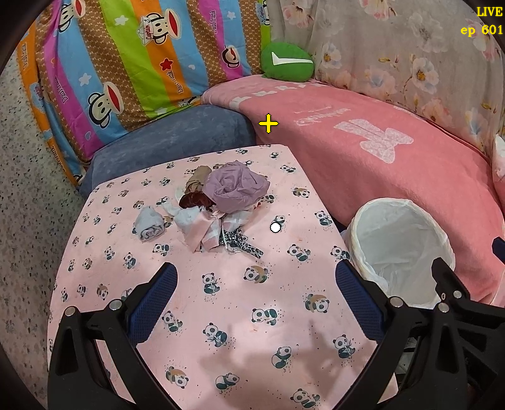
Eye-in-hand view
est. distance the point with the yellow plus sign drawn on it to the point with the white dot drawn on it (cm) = 45.7
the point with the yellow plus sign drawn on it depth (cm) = 65.2
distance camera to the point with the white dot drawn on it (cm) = 34.1
